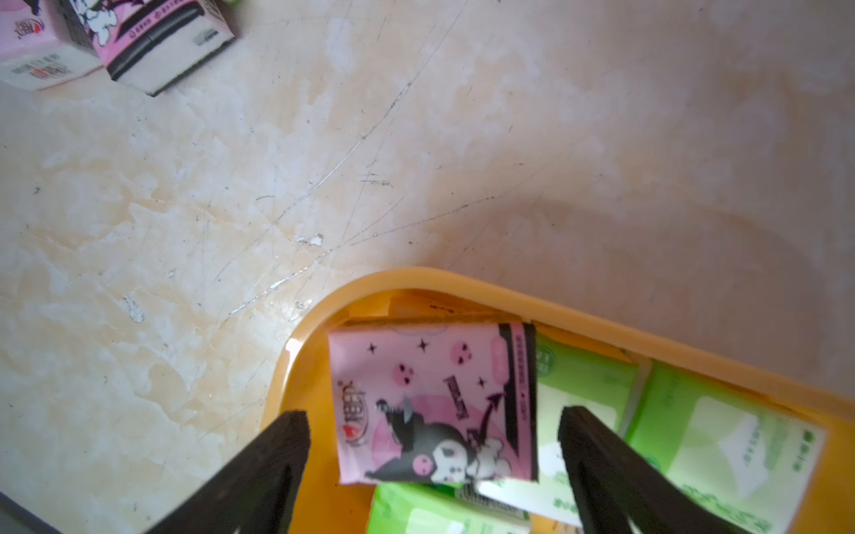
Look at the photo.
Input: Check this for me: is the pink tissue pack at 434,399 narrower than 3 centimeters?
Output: no
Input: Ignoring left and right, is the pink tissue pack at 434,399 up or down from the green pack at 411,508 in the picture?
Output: up
